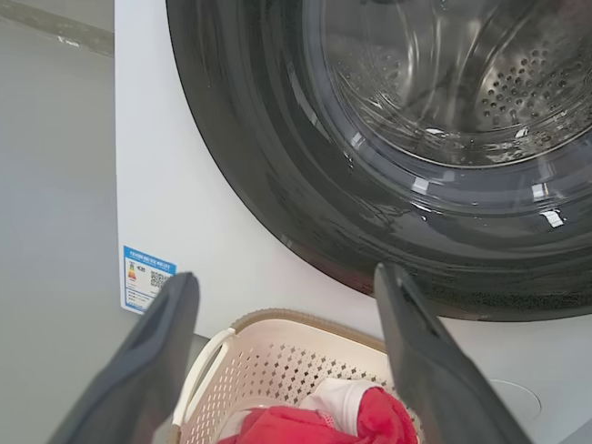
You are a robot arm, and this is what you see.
> Identify the one closer to the camera: the door at (265, 111) or point (164, 236). Reply in plain English.
The door at (265, 111) is closest.
> Give an estimate of the distance between the door at (265, 111) and the basket at (265, 356). Reply in plain English.
Around 28.0 cm, point to point.
> Find which of point (443, 166) and the basket at (265, 356) lies farther from the camera. Reply in plain English.
My answer is the basket at (265, 356).
